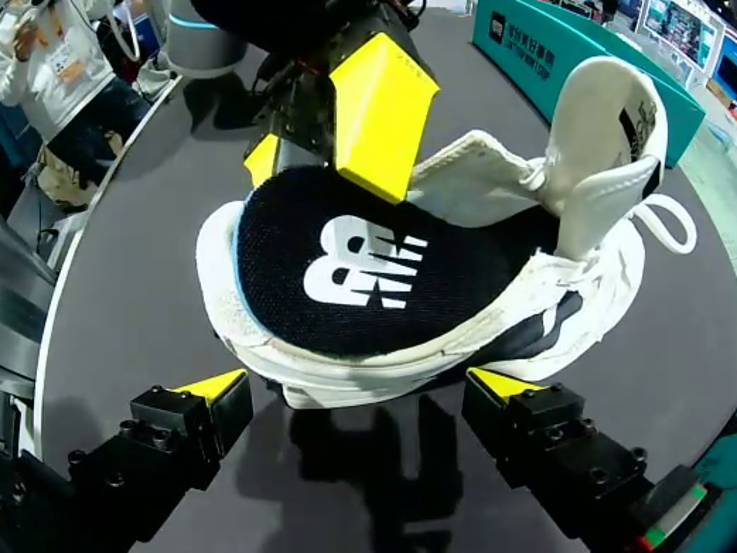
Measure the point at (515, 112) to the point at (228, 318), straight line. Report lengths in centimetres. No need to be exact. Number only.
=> 40
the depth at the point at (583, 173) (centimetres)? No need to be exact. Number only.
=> 9
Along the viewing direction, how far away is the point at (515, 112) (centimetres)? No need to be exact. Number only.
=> 32
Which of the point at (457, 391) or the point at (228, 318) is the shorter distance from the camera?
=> point at (228, 318)
